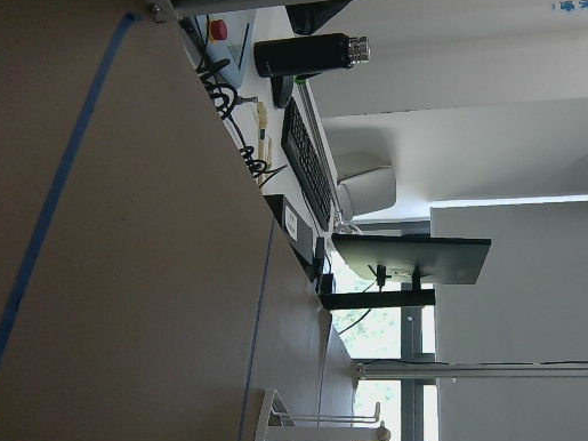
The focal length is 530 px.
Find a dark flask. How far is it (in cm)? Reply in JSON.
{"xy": [316, 54], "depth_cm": 103.8}
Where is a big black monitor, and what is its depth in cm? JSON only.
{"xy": [415, 259], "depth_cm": 116.7}
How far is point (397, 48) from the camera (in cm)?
249.2
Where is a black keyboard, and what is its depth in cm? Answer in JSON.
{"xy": [298, 147], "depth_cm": 128.7}
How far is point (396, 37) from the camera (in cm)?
244.1
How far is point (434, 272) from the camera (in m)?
1.282
